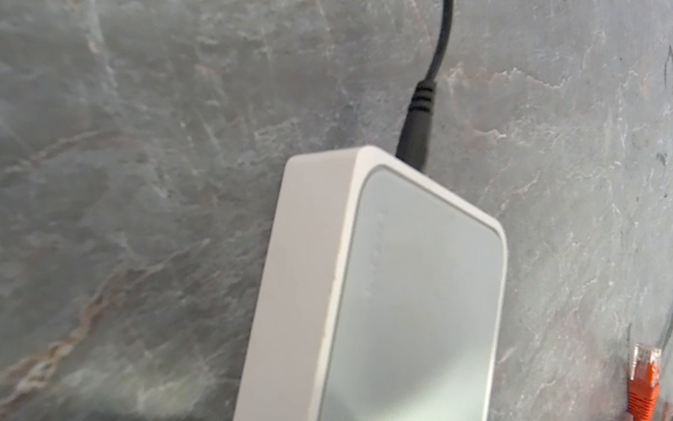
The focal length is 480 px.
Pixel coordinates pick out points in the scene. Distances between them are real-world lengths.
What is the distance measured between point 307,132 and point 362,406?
0.060 metres

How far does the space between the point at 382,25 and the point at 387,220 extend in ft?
0.203

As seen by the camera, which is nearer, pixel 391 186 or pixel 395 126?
pixel 391 186

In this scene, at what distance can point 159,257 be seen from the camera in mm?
89

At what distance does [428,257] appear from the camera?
4.45 inches

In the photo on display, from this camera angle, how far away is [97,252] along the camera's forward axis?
0.081m

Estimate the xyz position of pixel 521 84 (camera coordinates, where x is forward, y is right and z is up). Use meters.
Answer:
(0.202, 0.072, 0.046)

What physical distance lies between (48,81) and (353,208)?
0.189ft

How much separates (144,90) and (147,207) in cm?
2.0

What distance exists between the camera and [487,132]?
0.597 ft

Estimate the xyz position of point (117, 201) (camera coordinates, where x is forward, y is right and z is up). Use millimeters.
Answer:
(84, -40, 1)

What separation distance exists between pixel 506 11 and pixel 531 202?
7.1cm

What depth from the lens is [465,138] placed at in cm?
17.2

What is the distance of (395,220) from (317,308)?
0.025 meters

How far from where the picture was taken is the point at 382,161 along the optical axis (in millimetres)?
102

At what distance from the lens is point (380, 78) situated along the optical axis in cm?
13.8

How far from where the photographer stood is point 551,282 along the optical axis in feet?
0.744

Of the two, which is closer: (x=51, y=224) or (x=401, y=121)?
(x=51, y=224)

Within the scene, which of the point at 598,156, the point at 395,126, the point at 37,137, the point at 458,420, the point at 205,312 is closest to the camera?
the point at 37,137

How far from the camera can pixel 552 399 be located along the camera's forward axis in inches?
8.99

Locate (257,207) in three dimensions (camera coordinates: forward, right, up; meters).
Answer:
(0.107, -0.018, 0.001)

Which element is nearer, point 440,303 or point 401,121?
point 440,303

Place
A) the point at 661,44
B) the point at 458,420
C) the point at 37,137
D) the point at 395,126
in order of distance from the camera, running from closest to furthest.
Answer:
the point at 37,137
the point at 458,420
the point at 395,126
the point at 661,44
